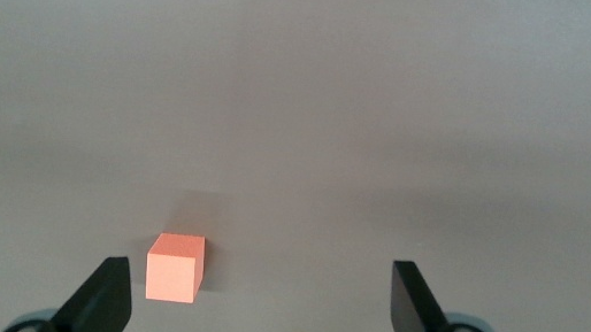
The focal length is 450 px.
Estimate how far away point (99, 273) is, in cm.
13.6
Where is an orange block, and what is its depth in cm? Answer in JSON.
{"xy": [175, 255], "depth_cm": 55.6}
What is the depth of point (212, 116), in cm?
57.6
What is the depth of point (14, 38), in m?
0.558
